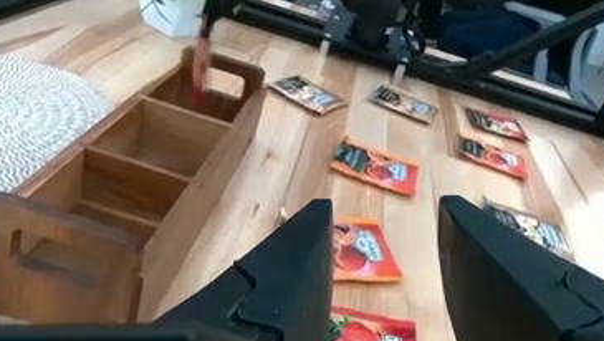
Tell me the distance from the viewpoint to the surface at (512, 186).
Options: 32 cm | 53 cm
53 cm
Tell me the distance from the viewpoint to the surface at (75, 179).
Options: 31 cm | 9 cm | 21 cm | 14 cm
31 cm
Tell me the distance from the viewpoint to the surface at (100, 240).
Options: 49 cm | 6 cm | 24 cm | 12 cm
24 cm
